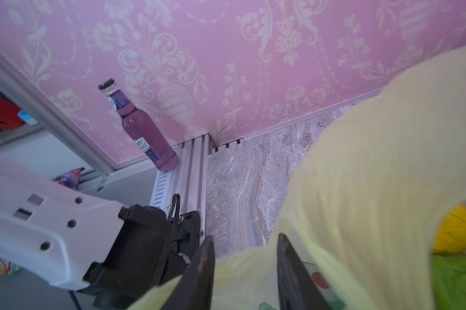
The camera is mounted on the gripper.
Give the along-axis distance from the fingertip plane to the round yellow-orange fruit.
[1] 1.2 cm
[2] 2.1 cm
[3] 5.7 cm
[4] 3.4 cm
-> 3
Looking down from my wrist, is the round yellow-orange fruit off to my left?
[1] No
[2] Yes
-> 1
